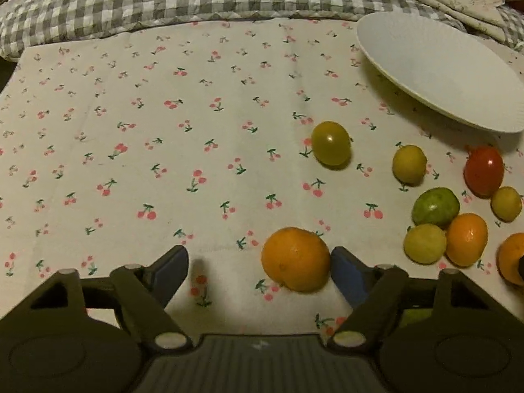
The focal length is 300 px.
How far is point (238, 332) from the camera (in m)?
0.148
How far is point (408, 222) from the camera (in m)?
0.187
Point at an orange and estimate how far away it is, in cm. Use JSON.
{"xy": [295, 259], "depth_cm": 14.4}
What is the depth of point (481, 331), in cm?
5.2
